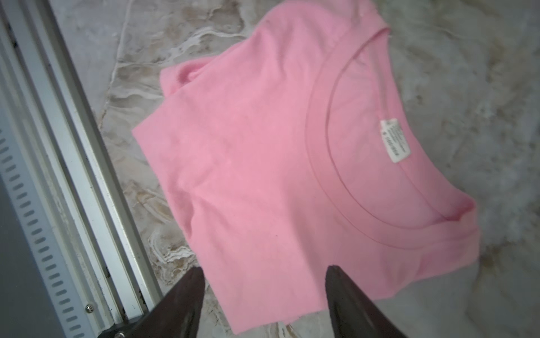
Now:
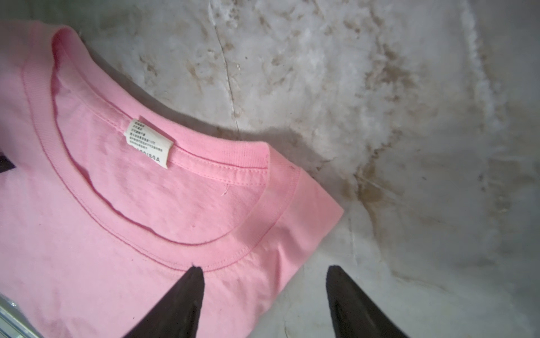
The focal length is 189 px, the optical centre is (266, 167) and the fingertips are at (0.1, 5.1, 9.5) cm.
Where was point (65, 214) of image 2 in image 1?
[278, 127]
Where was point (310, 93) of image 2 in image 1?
[497, 189]
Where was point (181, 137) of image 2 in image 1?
[417, 155]
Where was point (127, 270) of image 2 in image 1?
[303, 201]
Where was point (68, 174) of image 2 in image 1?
[317, 108]
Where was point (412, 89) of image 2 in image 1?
out of view
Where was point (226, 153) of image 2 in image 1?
[440, 185]
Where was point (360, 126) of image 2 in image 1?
[509, 225]
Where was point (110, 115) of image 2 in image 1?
[381, 102]
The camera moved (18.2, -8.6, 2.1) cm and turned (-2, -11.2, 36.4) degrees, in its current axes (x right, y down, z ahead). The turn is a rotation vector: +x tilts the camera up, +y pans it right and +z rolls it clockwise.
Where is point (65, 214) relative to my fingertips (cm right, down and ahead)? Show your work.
Same point in image 1: (278, 127)
Lens distortion: small
Without the rotation = (278, 127) rotated by (2, 11.2, -36.4) degrees = (284, 109)
Parallax in x = 284 − 65 = 219 px
Pixels from centre = 284 − 266 = 18 px
Depth = (focal length × move right − pixels from centre × move ahead) ÷ parallax = (189 × 18.2 − 18 × 2.1) ÷ 219 = (3439.8 − 37.8) ÷ 219 = 3402 ÷ 219 = 15.5 cm
Right of the camera ≈ -16.4 cm
Down from the camera ≈ 3.6 cm
Offset = (right, down, depth) − fingertips = (-16.4, 3.6, 15.5) − (0.1, 5.1, 9.5) = (-16.5, -1.5, 6.0) cm
Between the fingers? no
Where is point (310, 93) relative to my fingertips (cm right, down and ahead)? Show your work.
Same point in image 1: (497, 189)
Lens distortion: small
Without the rotation = (497, 189) rotated by (2, 11.2, -36.4) degrees = (572, -15)
Parallax in x = 572 − 310 = 262 px
Pixels from centre = 572 − 266 = 306 px
Depth = (focal length × move right − pixels from centre × move ahead) ÷ parallax = (189 × 18.2 − 306 × 2.1) ÷ 262 = (3439.8 − 642.6) ÷ 262 = 2797.2 ÷ 262 = 10.7 cm
Right of the camera ≈ 2.5 cm
Down from the camera ≈ -3.9 cm
Offset = (right, down, depth) − fingertips = (2.5, -3.9, 10.7) − (0.1, 5.1, 9.5) = (2.4, -9.0, 1.2) cm
Between the fingers? no
